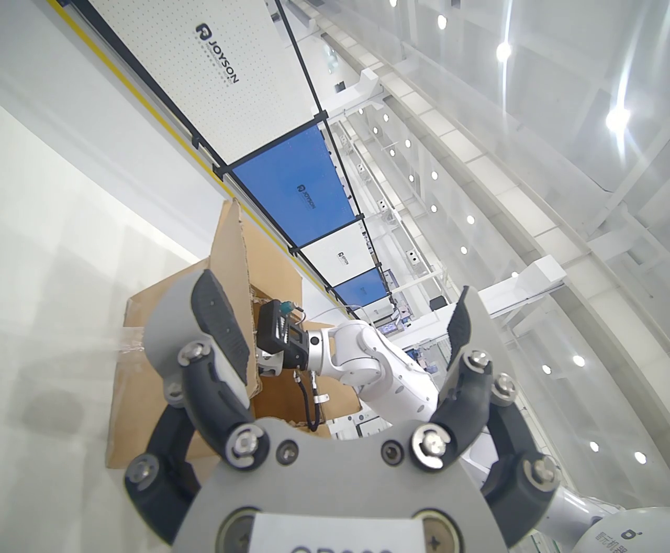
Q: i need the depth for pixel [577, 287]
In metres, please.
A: 5.87m
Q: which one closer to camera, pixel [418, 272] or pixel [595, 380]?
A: Pixel [595, 380]
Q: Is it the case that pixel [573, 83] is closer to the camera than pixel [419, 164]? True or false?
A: True
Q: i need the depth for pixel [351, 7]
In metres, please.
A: 10.19m
